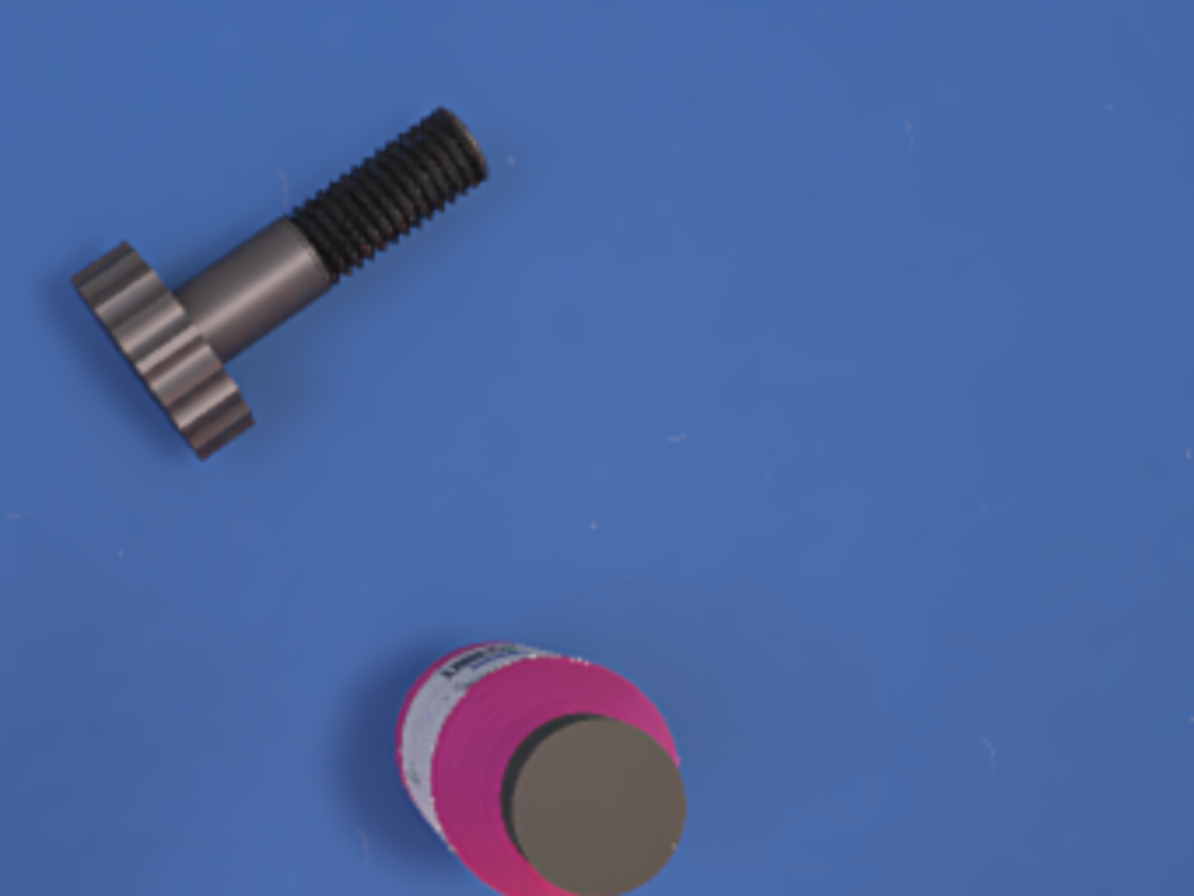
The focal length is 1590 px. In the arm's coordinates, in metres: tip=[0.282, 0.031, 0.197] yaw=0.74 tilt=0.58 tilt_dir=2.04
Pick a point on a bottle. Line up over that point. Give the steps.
Bottle: at (540, 771)
Going straight down, the gripper lands at: (338, 609)
Error right in the picture ≈ 0.027 m
Error up in the picture ≈ -0.025 m
Picture right, in the arm's axes = (cos(yaw), sin(yaw)) = (cos(0.74), sin(0.74)) = (0.738, 0.674)
Picture up, in the arm's axes = (-sin(yaw), cos(yaw)) = (-0.674, 0.738)
Move = error right × picture right + error up × picture up = 0.027 × (0.738, 0.674) + (-0.025) × (-0.674, 0.738) = (0.037, 0.000) m
Goal = tip + move = (0.282, 0.031) + (0.037, 0.000) = (0.319, 0.031) m
Length of the move = √(0.037² + 0.000²) = 0.037 m
Already lined up (within 0.02 m)? 0.037 ≥ 0.02, so no
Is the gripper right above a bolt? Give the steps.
Bolt: at (271, 278)
Going straight down, the gripper lands at: (338, 609)
Error right in the picture ≈ -0.016 m
Error up in the picture ≈ 0.071 m
Picture right, in the arm's axes = (cos(yaw), sin(yaw)) = (cos(0.74), sin(0.74)) = (0.738, 0.674)
Picture up, in the arm's axes = (-sin(yaw), cos(yaw)) = (-0.674, 0.738)
Move = error right × picture right + error up × picture up = -0.016 × (0.738, 0.674) + 0.071 × (-0.674, 0.738) = (-0.060, 0.042) m
Goal = tip + move = (0.282, 0.031) + (-0.060, 0.042) = (0.222, 0.073) m
Length of the move = √((-0.060)² + 0.042²) = 0.073 m
Lined up (within 0.02 m)? 0.073 ≥ 0.02, so no
